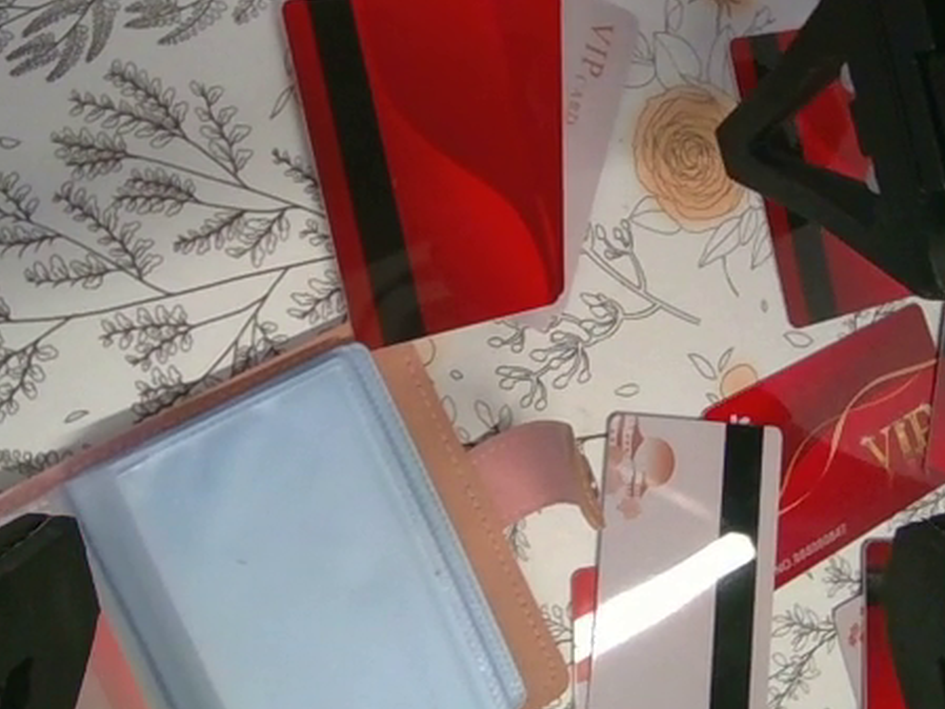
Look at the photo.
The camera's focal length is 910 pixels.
### From the middle of the image, which direction, right or left, should a sideways sweep go so that it reaches the border having never met the pale VIP card seen at (691, 470)?
left

### If the red VIP card seen at (847, 402) is pushed straight away from the light blue pocket, which way does the red VIP card seen at (847, 402) slide in the image, left or right?
right

### If a pointer moved straight across the picture from right to left, would it pass the pale VIP card seen at (691, 470) before the red VIP card seen at (847, 402)?
no

### If the frame stays fixed, which way must the picture move to put the light blue pocket in the centre, left or right?
right

### If y counts upward from the bottom of the image, does min(y of the light blue pocket, y of the red VIP card seen at (847, 402)) equal the y of the light blue pocket?
yes

